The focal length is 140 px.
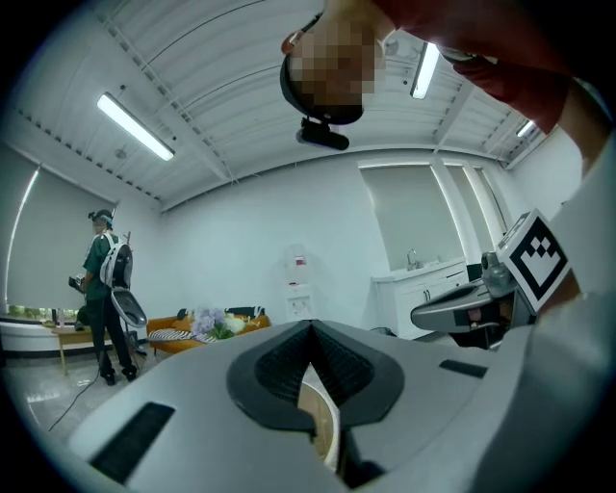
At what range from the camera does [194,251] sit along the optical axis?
6.976ft

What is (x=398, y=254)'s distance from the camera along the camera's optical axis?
1.773m

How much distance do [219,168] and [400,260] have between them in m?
3.023

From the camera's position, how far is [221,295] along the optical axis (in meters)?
1.904

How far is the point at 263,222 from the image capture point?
2.066 meters

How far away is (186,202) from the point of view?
94.75 inches

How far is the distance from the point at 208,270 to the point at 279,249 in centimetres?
122.9

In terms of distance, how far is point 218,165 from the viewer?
1.926m

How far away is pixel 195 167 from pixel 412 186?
365.4 centimetres

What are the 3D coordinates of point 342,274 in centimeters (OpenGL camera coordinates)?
(42.1, -33.1, -175.3)

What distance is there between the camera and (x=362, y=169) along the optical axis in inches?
84.76

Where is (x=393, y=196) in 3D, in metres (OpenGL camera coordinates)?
(1.304, 0.786, -1.982)

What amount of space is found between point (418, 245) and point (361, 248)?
876mm

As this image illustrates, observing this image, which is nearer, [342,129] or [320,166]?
[342,129]

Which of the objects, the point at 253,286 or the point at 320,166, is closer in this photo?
the point at 253,286

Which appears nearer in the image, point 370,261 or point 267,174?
point 370,261

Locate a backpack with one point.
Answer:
(117,265)

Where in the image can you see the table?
(320, 423)

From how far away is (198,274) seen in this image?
2.024 metres
